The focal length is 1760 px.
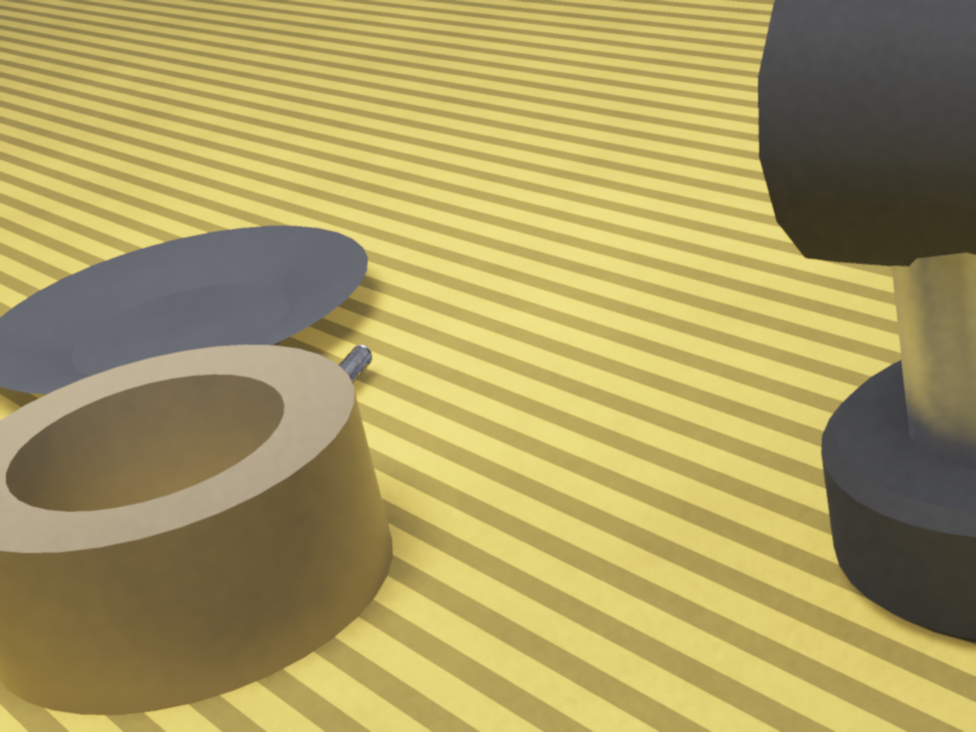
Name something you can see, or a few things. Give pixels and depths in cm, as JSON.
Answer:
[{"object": "plate", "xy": [177, 302], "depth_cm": 69.2}]

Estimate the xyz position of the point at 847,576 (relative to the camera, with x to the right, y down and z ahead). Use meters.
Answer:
(0.087, 0.051, 0.424)

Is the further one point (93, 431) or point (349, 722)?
point (93, 431)

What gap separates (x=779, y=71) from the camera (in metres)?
0.377

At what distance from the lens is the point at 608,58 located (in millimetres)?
909

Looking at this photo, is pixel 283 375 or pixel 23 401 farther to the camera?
pixel 23 401

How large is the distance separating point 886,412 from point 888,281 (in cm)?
16.5

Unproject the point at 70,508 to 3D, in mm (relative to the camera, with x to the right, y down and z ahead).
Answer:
(-119, 41, 501)

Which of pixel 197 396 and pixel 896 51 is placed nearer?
pixel 896 51

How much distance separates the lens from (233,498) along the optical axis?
0.428 m

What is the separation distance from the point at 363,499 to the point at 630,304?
0.179 metres

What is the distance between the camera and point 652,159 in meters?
0.749

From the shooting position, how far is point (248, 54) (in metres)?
1.079

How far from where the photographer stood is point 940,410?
1.309ft

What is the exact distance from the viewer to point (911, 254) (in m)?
0.384

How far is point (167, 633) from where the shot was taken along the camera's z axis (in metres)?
0.430

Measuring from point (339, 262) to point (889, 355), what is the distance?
226mm
